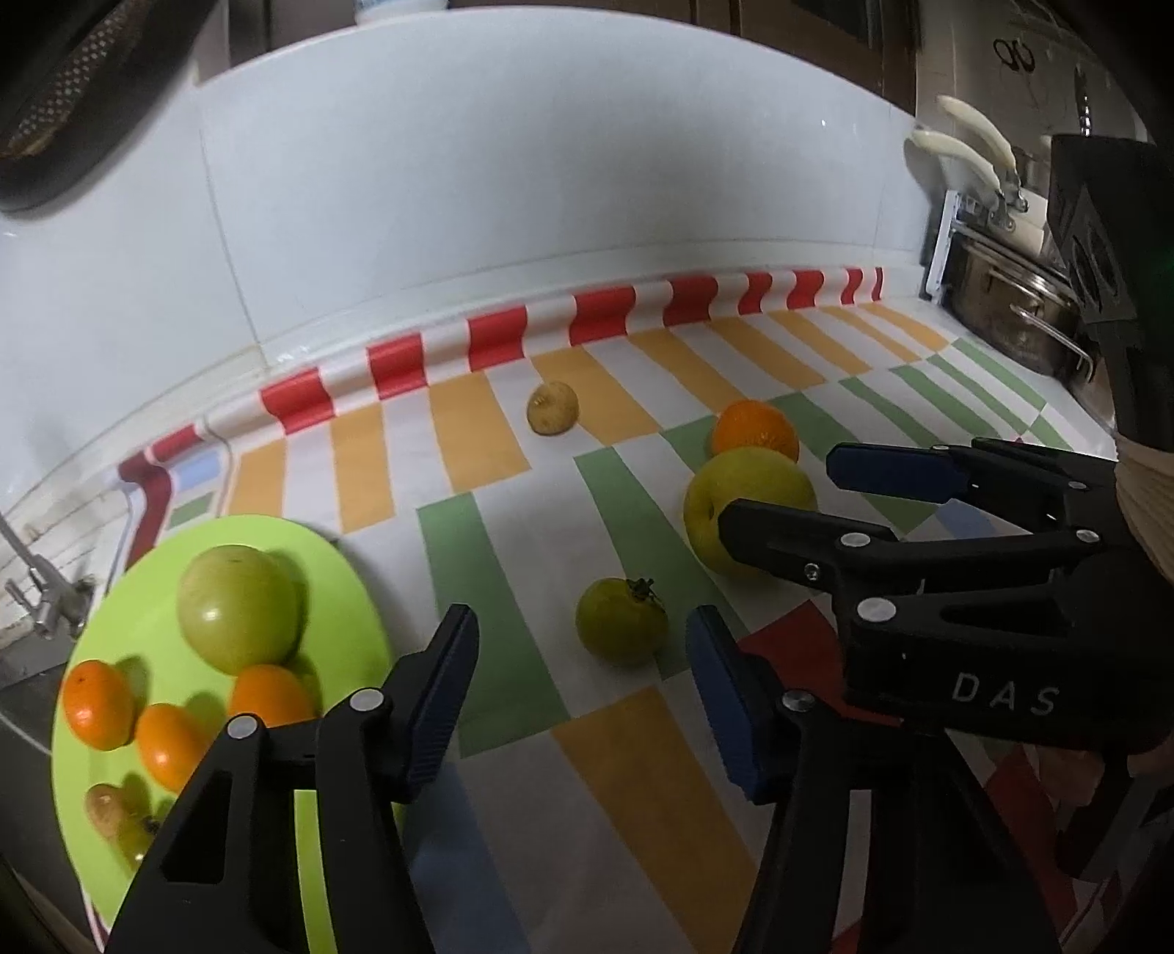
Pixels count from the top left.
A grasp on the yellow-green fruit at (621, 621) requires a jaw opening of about 0.029 m.
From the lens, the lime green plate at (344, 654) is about 0.130 m away.
